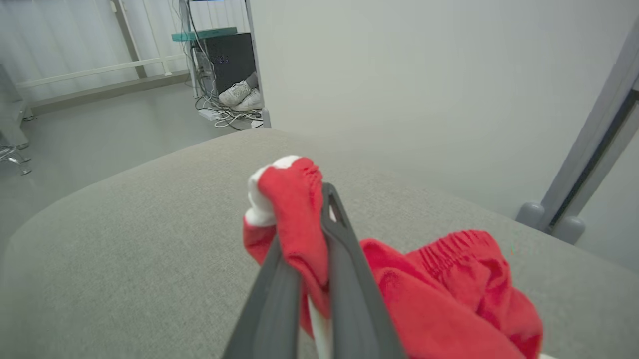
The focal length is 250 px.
**Question:** Point (267,124) is how far from the camera?
1: 113.0 cm
2: 190.9 cm
**Answer:** 1: 113.0 cm

**Question:** Q: distance between point (296,268) and point (136,149)?
1: 259.4 cm
2: 371.4 cm
**Answer:** 1: 259.4 cm

**Question:** Determine the distance from point (78,53) to point (267,124).
1: 664.2 cm
2: 380.4 cm
3: 217.9 cm
4: 1159.6 cm
**Answer:** 3: 217.9 cm

**Question:** Of point (136,149) and point (415,80), is the latter farther from the camera?
1: No
2: Yes
**Answer:** 1: No

